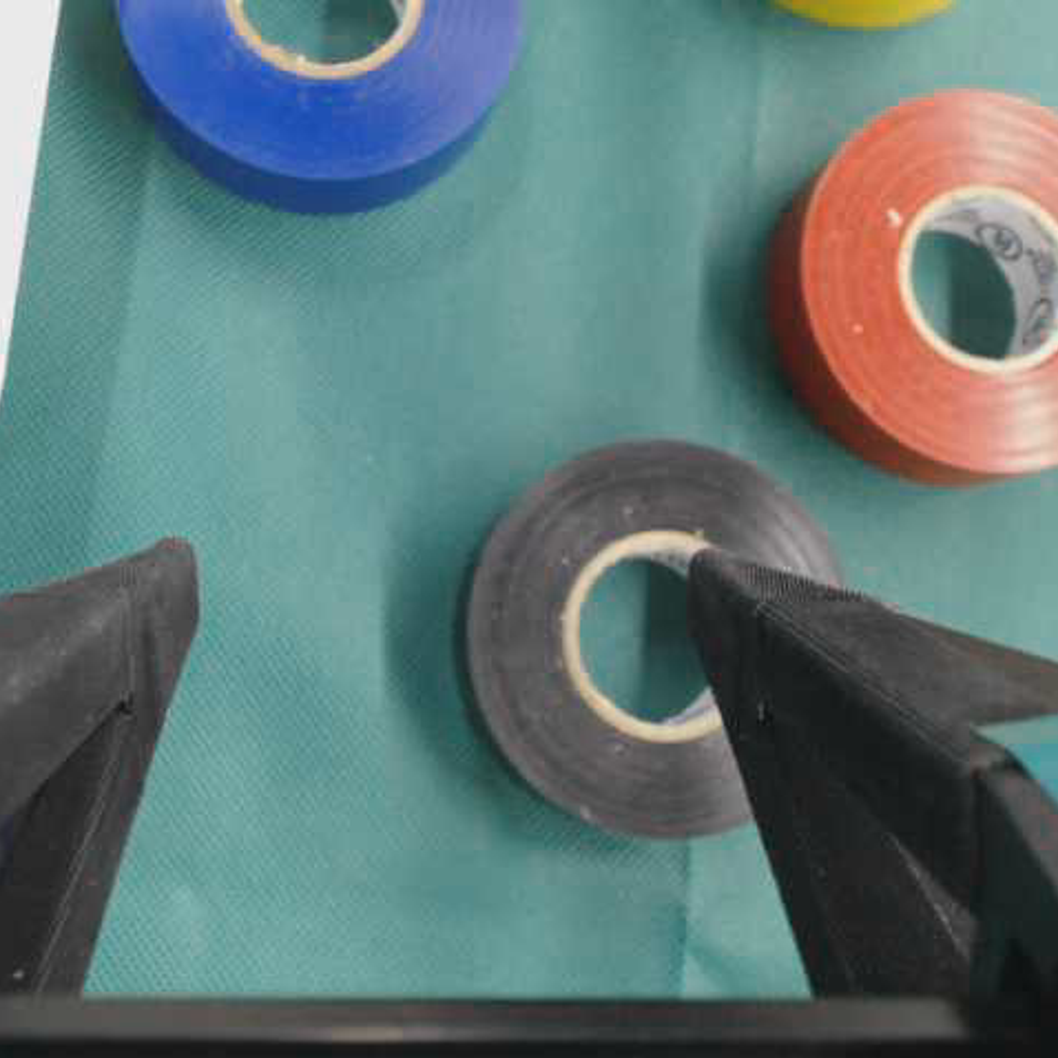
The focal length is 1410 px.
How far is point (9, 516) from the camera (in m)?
0.250
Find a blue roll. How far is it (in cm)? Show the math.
Location: (297, 133)
Opposite edges: (156, 106), (490, 106)
Apparent size = 490 - 156 = 334 px
Physical size ≈ 6.0 cm
Distance from the camera = focal length · physical size / apparent size = 1410 · 6.0 / 334 = 25.3 cm
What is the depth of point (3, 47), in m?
0.222
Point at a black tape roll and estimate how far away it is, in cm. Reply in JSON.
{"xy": [656, 499], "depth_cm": 24.9}
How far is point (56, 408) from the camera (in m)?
0.254
